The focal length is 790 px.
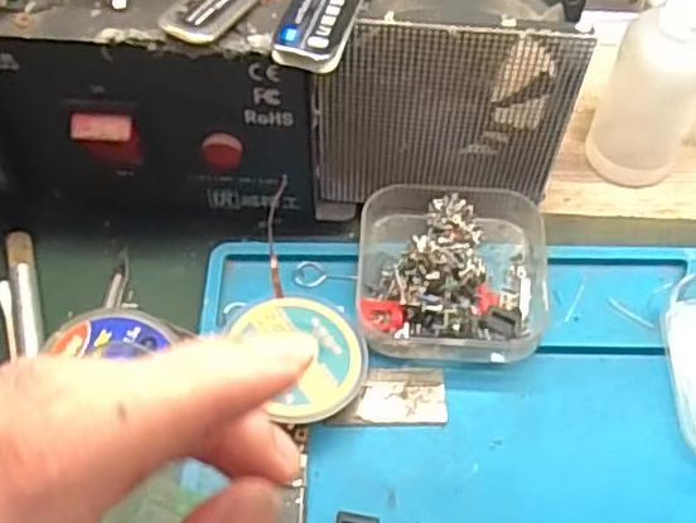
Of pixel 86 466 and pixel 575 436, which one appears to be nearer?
pixel 86 466

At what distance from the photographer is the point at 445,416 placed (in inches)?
9.83

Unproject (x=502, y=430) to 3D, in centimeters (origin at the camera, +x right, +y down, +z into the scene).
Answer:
(4.8, 5.3, 24.6)

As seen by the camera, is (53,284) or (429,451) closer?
(429,451)

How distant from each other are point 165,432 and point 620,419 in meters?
0.174

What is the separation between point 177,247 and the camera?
30.7cm

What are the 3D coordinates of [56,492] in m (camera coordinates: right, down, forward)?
(-0.040, 0.031, 0.108)

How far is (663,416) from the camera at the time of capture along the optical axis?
24.8 cm

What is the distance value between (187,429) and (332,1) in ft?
0.464

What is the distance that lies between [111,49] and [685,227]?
210mm

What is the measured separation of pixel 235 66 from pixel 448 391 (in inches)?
4.71

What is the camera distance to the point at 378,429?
249 mm

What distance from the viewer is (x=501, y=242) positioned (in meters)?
0.281

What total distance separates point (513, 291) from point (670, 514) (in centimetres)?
8.4

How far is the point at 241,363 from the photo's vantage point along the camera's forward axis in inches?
5.05

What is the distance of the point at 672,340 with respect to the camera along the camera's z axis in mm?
255

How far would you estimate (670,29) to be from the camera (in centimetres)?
25.9

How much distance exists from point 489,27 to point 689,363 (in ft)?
0.409

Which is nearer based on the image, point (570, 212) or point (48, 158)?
point (48, 158)

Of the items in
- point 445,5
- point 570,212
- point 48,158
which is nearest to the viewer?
point 445,5

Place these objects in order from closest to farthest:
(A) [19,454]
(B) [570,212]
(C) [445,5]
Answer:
(A) [19,454] < (C) [445,5] < (B) [570,212]

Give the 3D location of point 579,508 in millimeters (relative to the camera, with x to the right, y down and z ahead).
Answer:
(69, 74, 233)

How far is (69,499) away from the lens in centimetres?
11.0
